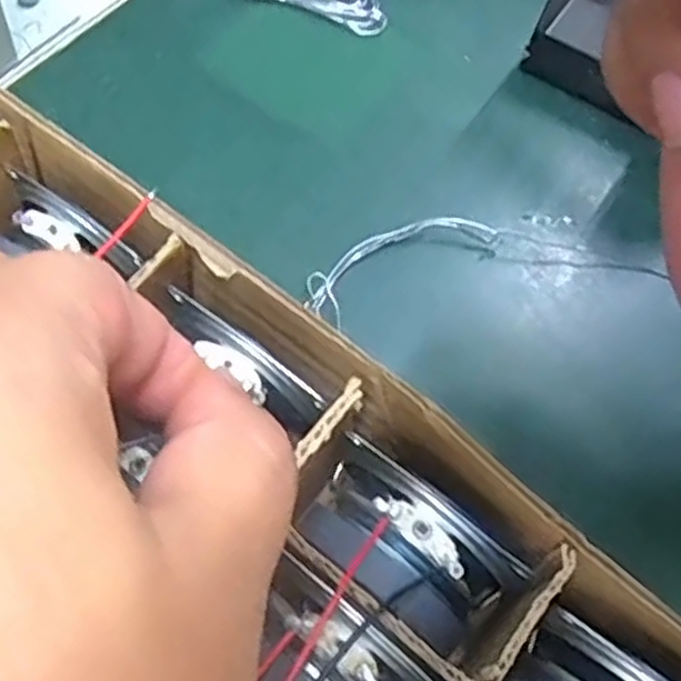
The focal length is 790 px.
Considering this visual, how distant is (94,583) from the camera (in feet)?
0.29

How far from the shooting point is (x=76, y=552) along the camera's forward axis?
0.293 ft

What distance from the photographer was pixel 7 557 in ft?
0.28

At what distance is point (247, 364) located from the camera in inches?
6.96

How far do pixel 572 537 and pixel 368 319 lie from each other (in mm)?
130

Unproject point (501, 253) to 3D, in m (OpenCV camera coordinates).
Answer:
(0.054, -0.029, 0.270)

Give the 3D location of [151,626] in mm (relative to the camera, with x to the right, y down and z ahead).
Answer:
(-22, 33, 92)

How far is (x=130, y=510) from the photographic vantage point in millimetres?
99

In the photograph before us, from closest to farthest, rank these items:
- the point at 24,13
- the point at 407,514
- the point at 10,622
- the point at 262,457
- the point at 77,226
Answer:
1. the point at 10,622
2. the point at 262,457
3. the point at 407,514
4. the point at 77,226
5. the point at 24,13

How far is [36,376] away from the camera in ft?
0.31

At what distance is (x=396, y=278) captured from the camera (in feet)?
0.91

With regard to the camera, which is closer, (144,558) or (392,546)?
(144,558)

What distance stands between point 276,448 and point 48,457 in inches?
2.16

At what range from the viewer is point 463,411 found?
28.0 cm

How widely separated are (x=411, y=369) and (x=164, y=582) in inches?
7.45

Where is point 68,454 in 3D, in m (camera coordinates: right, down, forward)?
(-0.033, 0.014, 0.094)

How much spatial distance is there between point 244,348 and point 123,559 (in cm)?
8.7

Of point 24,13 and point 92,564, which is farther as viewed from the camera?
point 24,13

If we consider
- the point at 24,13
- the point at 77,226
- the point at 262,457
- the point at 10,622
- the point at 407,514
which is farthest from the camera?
the point at 24,13

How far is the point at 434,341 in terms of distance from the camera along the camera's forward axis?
27.9 cm

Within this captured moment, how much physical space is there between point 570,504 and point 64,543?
21.1cm

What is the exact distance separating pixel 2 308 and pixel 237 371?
0.259ft

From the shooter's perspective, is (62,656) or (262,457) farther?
(262,457)
